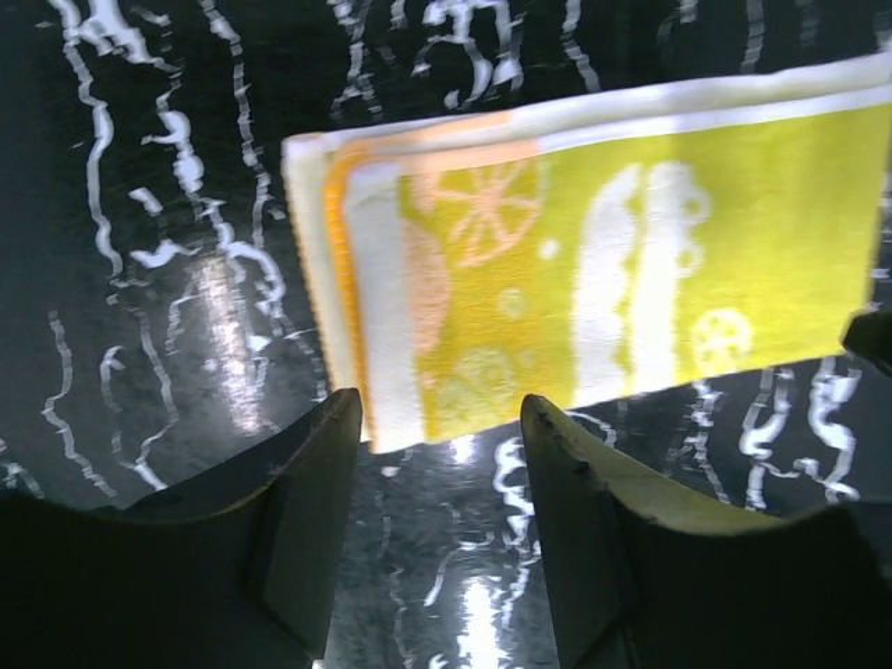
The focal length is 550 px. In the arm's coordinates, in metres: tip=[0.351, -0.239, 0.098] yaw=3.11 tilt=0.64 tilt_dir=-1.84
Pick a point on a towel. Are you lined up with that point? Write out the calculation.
Towel: at (587, 250)
Where the gripper would land, going straight down: (412, 346)
Offset right in the image ≈ 0.072 m
Offset up in the image ≈ 0.037 m
Image right, in the arm's axes = (cos(yaw), sin(yaw)) = (cos(3.11), sin(3.11)) = (-1.000, 0.032)
Image up, in the arm's axes = (-sin(yaw), cos(yaw)) = (-0.032, -1.000)
Move = offset right × image right + offset up × image up = 0.072 × (-1.000, 0.032) + 0.037 × (-0.032, -1.000) = (-0.073, -0.035) m
New position = tip + move = (0.351, -0.239) + (-0.073, -0.035) = (0.278, -0.274) m
Distance to move = √((-0.073)² + (-0.035)²) = 0.081 m
Lined up (within 0.02 m)? 0.081 ≥ 0.02, so no
